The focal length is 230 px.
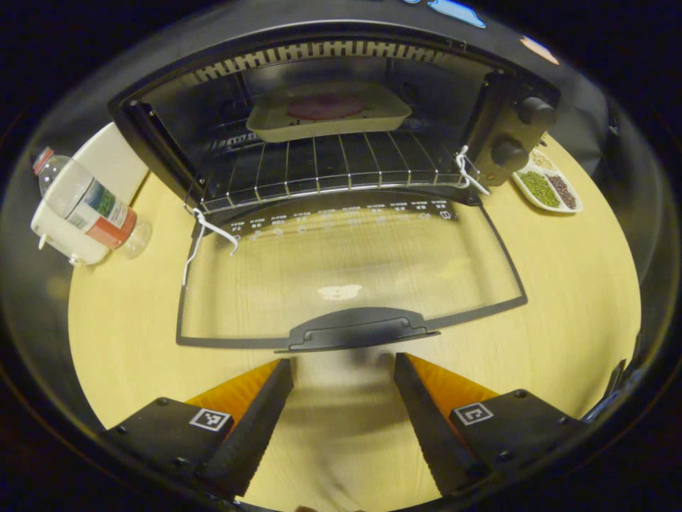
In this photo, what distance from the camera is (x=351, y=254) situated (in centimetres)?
19.3

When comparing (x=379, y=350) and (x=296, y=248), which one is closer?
(x=379, y=350)

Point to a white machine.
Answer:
(99, 172)

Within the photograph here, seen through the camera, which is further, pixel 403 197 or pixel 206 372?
pixel 403 197

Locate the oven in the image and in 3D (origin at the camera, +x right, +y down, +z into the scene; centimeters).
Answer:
(335, 114), at (-0.4, -16.3, 18.8)

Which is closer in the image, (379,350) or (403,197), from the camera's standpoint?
(379,350)

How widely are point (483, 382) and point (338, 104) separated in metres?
0.34

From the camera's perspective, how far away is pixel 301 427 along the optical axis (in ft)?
0.42

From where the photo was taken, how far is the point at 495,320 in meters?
0.16

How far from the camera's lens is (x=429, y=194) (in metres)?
0.19

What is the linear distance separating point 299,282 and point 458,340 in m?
0.14

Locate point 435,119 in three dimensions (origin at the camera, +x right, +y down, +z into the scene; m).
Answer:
(0.102, -0.167, 0.187)

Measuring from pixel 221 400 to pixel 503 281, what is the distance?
0.24 metres

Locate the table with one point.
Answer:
(563,284)

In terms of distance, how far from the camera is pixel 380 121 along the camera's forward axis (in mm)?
176

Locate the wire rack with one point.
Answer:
[321, 170]

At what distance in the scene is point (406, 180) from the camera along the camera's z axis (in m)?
0.18

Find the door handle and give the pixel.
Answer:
[364, 328]

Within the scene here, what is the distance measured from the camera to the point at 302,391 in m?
0.14

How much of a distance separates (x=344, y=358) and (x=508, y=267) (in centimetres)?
18.4

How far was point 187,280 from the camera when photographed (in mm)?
191

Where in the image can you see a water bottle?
(87, 210)

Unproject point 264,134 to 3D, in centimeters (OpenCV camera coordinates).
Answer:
(-7.1, -13.0, 17.6)
